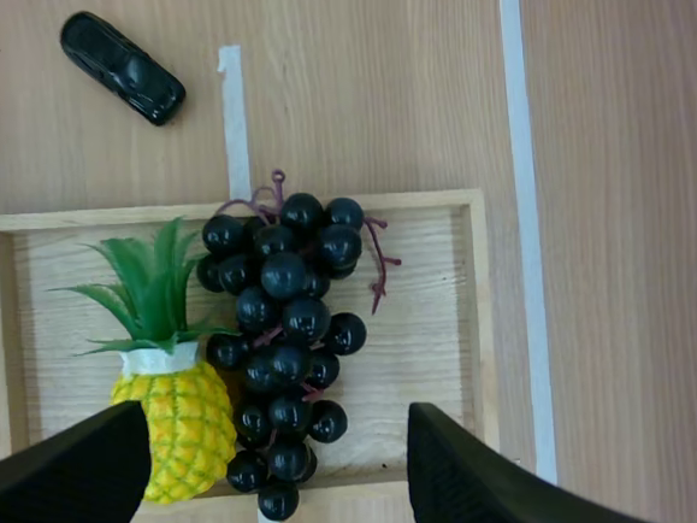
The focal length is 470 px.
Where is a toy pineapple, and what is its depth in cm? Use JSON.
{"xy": [181, 394], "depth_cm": 20.8}
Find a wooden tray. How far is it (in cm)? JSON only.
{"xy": [427, 352], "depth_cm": 26.5}
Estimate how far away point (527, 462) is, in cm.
27.7
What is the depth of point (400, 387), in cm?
26.5
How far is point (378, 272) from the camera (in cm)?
26.3
